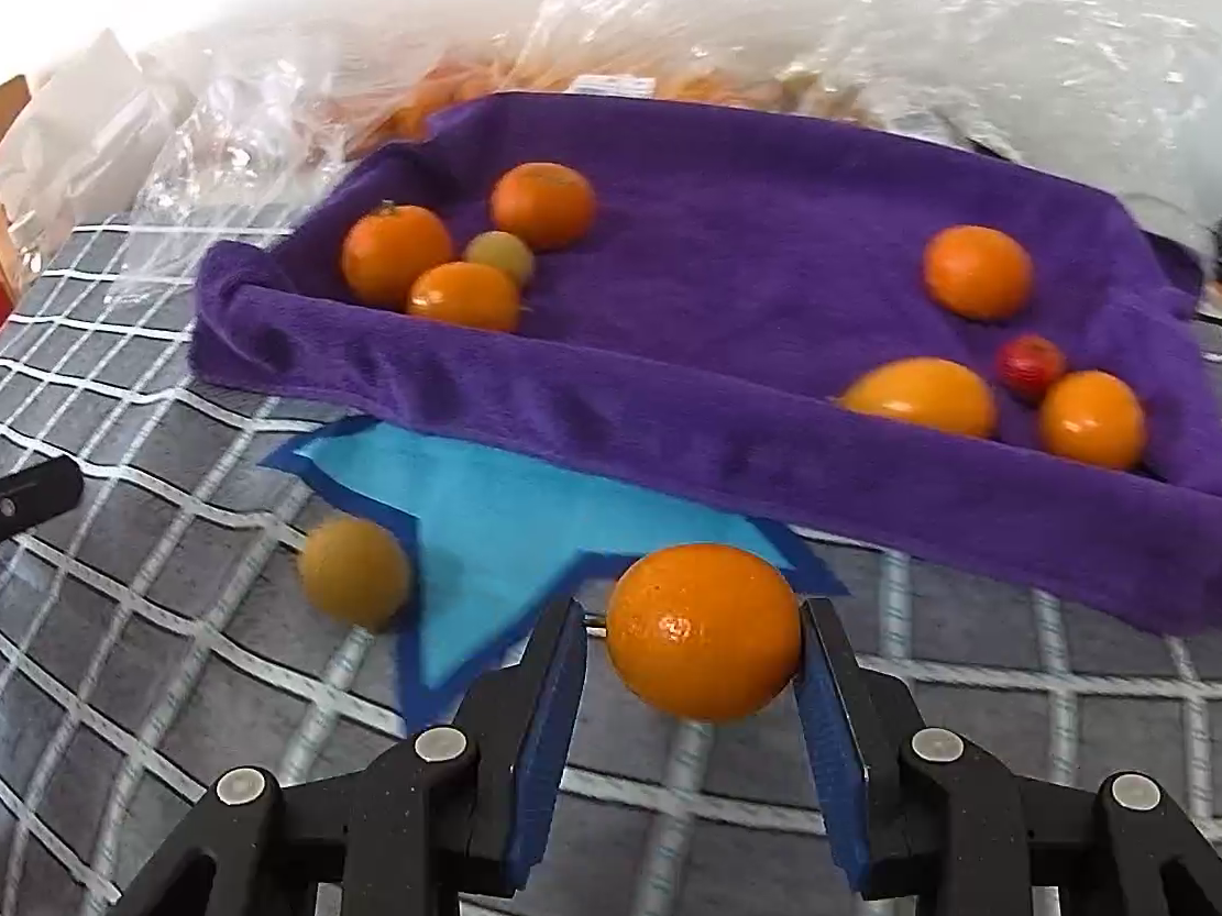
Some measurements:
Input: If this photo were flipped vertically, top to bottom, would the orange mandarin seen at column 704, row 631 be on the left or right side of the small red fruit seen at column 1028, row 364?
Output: Left.
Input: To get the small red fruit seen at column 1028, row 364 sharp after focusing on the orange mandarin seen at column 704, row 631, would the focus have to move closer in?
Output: No.
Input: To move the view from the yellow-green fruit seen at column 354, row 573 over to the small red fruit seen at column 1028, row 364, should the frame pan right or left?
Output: Right.
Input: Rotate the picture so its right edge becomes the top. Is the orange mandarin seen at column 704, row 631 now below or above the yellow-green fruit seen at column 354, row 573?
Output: Above.
